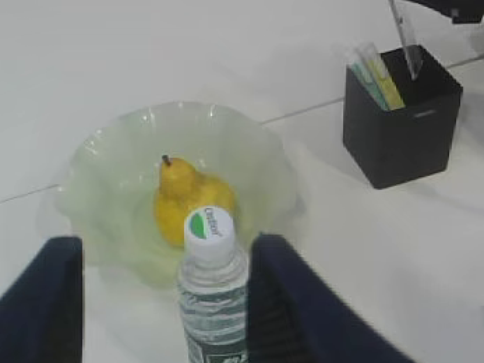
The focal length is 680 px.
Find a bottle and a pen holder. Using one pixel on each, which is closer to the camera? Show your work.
Bottle: pixel (214, 272), depth ≈ 43.4 cm
Pen holder: pixel (403, 144), depth ≈ 61.4 cm
Comparison: 43.4 < 61.4
Closer to the camera: bottle
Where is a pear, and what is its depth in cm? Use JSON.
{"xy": [186, 189], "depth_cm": 58.9}
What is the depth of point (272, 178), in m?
0.636
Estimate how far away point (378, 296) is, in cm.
56.9
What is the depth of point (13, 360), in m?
0.079
